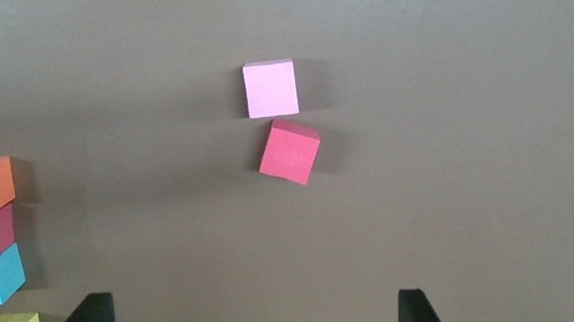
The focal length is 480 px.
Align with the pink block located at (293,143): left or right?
Right.

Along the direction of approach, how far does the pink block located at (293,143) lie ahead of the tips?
Roughly 419 mm.

